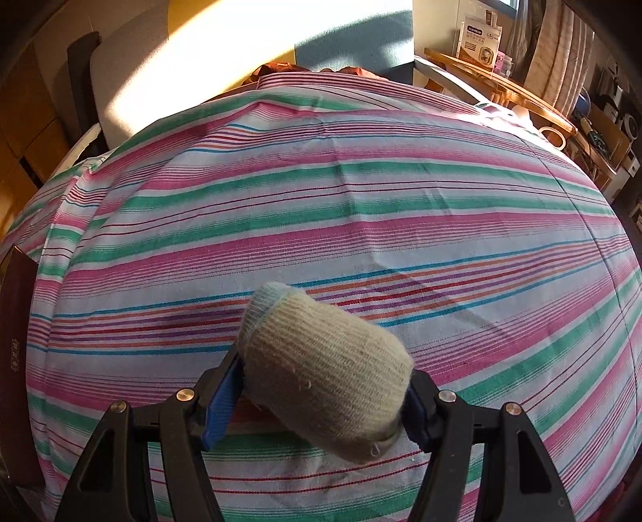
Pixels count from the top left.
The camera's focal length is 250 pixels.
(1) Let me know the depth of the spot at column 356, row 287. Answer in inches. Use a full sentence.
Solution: The z-distance from the camera to the spot at column 356, row 287 is 5.4 in.
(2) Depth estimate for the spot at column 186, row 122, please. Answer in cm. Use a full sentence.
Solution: The z-distance from the camera to the spot at column 186, row 122 is 20.1 cm.
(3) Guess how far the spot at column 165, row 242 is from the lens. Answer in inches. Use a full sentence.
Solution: Seen from the camera, the spot at column 165, row 242 lies at a depth of 6.1 in.
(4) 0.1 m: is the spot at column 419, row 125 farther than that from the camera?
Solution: yes
